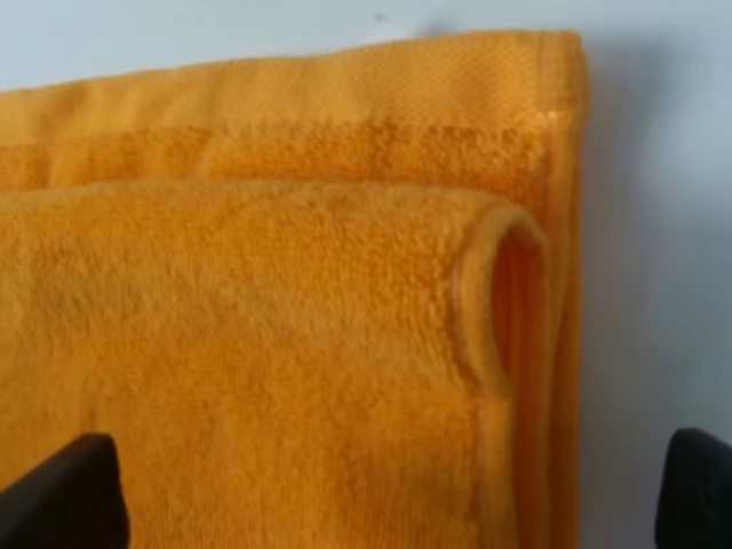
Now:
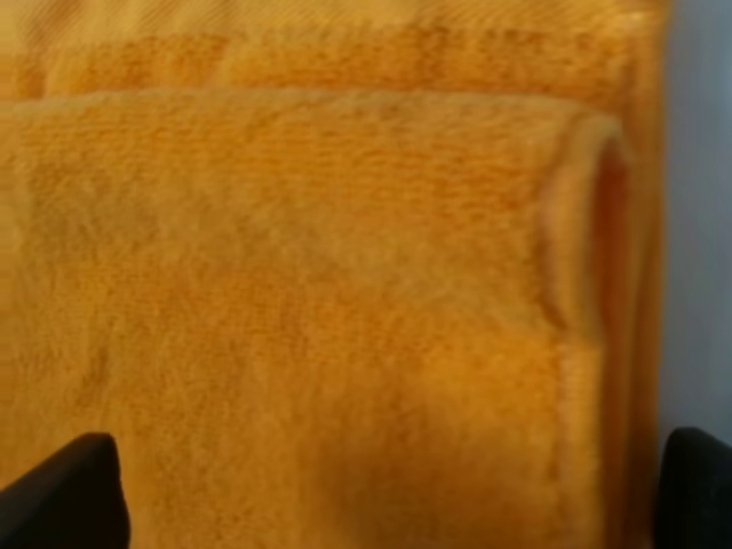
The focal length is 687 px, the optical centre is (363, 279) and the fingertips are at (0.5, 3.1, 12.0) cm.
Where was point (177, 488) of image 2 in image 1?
[155, 535]
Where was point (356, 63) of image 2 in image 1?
[319, 155]
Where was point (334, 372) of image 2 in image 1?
[293, 426]
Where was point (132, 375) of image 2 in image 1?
[117, 433]
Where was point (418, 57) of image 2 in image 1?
[370, 151]
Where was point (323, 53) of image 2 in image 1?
[291, 146]
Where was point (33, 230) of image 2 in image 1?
[33, 305]
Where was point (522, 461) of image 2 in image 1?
[448, 500]
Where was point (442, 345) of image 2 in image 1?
[383, 400]
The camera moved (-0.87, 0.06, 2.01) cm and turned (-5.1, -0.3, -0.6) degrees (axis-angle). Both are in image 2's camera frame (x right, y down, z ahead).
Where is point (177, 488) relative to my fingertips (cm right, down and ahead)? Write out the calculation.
Same point in image 1: (155, 535)
Lens distortion: small
Without the rotation = (155, 535) rotated by (5.1, 0.3, 0.6) degrees = (162, 465)
Parallax in y = 465 − 488 = -23 px
Pixels from centre = 465 − 279 = 186 px
Depth = (focal length × move down − pixels from centre × move ahead) ÷ parallax = (687 × 0.06 − 186 × 2.01) ÷ (-23) = (41.22 − 373.86) ÷ (-23) = -332.64 ÷ (-23) = 14.5 cm
Right of the camera = (x − centre x) × depth ÷ focal length = (177 − 363) × 14.5 ÷ 687 = -3.9 cm
Down from the camera = (y − centre y) × depth ÷ focal length = (488 − 279) × 14.5 ÷ 687 = 4.4 cm
Offset = (right, down, depth) − fingertips = (-3.9, 4.4, 14.5) − (0.5, 3.1, 12.0) = (-4.4, 1.3, 2.5) cm
If I closed now, would that point be between the fingertips? no
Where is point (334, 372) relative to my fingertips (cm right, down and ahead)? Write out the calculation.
Same point in image 1: (293, 426)
Lens distortion: small
Without the rotation = (293, 426) rotated by (5.1, 0.3, 0.6) degrees = (296, 362)
Parallax in x = 296 − 334 = -38 px
Pixels from centre = 296 − 363 = -67 px
Depth = (focal length × move right − pixels from centre × move ahead) ÷ parallax = (687 × (-0.87) − (-67) × 2.01) ÷ (-38) = (-597.69 − (-134.67)) ÷ (-38) = -463.02 ÷ (-38) = 12.2 cm
Right of the camera = (x − centre x) × depth ÷ focal length = (334 − 363) × 12.2 ÷ 687 = -0.5 cm
Down from the camera = (y − centre y) × depth ÷ focal length = (372 − 279) × 12.2 ÷ 687 = 1.7 cm
Offset = (right, down, depth) − fingertips = (-0.5, 1.7, 12.2) − (0.5, 3.1, 12.0) = (-1.0, -1.4, 0.2) cm
If I closed now, would that point be between the fingertips? maybe
